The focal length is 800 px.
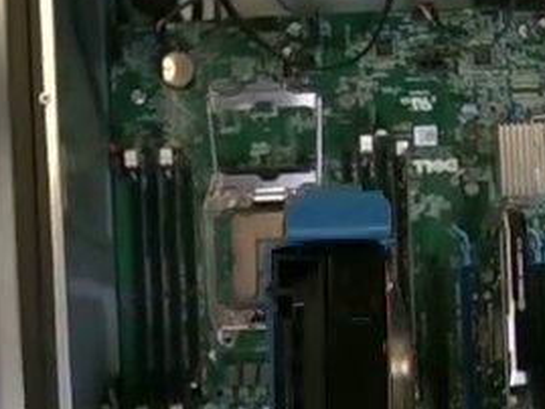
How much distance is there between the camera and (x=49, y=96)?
13.22 inches

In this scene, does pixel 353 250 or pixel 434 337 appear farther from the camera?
pixel 434 337

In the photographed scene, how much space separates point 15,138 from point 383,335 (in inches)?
9.50

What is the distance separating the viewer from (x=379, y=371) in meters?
0.13

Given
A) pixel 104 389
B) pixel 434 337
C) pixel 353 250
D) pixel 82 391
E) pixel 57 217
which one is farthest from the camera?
pixel 434 337

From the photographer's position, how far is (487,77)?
49.1 centimetres

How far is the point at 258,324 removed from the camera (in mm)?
465

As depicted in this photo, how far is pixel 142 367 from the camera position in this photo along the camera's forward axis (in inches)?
18.22

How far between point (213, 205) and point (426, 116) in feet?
0.45

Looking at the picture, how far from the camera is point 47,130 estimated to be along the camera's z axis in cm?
33.3

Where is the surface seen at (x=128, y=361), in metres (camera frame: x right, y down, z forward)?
(-0.085, 0.093, 0.465)

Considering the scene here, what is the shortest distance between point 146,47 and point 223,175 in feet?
0.30

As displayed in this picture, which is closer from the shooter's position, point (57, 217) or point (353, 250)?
point (353, 250)

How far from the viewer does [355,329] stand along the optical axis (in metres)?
0.13

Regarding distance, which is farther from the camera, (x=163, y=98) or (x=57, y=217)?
(x=163, y=98)

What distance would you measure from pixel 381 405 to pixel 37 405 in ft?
0.74

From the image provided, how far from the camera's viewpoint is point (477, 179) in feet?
1.58

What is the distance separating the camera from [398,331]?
0.431 feet

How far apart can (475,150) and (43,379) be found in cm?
29.0

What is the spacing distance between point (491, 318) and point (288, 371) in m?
0.31

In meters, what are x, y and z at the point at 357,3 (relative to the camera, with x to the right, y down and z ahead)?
(0.052, -0.121, 0.506)

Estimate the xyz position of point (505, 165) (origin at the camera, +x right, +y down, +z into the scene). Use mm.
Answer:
(136, -22, 475)

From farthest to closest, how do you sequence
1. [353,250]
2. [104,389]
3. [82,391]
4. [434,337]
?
[434,337] > [104,389] > [82,391] > [353,250]
